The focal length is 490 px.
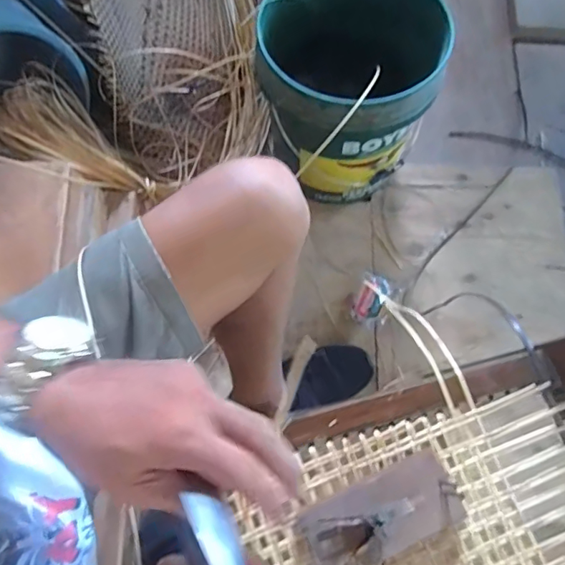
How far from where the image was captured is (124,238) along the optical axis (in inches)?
17.31

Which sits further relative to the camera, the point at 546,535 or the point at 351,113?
the point at 351,113

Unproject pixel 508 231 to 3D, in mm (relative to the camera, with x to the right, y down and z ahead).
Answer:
(445, -102, 957)

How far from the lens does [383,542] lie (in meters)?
0.393

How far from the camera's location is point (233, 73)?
94.3cm

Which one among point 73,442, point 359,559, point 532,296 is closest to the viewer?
point 73,442

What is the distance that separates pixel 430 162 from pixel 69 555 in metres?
0.877

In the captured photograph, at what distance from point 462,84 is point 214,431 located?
3.287ft

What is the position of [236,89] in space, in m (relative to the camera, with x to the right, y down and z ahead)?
(-0.092, -0.390, 0.962)

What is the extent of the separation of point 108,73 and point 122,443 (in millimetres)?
682

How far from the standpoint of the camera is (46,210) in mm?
602

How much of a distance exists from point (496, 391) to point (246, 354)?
27.9cm

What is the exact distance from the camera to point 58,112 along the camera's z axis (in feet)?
2.524

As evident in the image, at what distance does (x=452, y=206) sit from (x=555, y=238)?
0.682 ft

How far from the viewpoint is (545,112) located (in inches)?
40.48

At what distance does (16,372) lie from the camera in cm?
28.4

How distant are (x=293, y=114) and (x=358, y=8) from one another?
8.95 inches

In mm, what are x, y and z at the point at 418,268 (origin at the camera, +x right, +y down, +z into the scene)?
(262, -29, 936)

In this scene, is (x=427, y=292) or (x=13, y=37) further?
(x=427, y=292)

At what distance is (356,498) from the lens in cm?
40.4

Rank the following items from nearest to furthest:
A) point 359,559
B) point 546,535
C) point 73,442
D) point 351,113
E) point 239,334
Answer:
point 73,442 → point 359,559 → point 546,535 → point 239,334 → point 351,113

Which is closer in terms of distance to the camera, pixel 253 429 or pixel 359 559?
pixel 253 429

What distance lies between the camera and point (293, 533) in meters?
0.420
